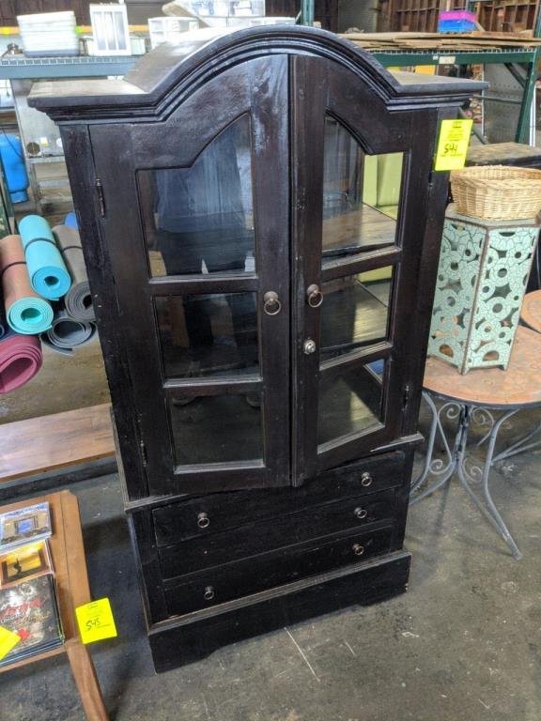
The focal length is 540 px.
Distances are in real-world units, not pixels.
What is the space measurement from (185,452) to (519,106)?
2890mm

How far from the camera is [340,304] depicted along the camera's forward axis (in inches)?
50.9

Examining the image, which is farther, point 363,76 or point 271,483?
point 271,483

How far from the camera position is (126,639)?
5.55 ft

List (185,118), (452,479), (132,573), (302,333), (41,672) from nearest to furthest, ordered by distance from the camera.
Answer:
(185,118) < (302,333) < (41,672) < (132,573) < (452,479)

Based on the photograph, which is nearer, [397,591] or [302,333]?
[302,333]

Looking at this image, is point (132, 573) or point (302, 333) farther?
point (132, 573)

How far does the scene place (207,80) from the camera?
3.15 ft

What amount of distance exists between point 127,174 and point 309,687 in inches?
56.2

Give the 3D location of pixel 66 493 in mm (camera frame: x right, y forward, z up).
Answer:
(-663, 1760, -431)

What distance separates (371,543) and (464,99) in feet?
4.11

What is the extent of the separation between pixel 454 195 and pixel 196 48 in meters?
0.95

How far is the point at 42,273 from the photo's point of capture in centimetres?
151

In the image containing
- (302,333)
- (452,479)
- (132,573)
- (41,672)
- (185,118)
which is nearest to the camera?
(185,118)

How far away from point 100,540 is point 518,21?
820 cm

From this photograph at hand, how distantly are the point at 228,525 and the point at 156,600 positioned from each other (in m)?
0.30

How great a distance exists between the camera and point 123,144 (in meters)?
0.99

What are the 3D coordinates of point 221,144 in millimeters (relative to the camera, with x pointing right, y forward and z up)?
(-95, 1043, 416)

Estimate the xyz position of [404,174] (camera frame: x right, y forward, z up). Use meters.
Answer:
(0.29, 1.19, 0.41)

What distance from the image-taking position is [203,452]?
4.49 feet

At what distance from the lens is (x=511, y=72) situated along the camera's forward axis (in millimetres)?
2869

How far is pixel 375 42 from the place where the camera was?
90.9 inches

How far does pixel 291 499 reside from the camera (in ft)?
4.93
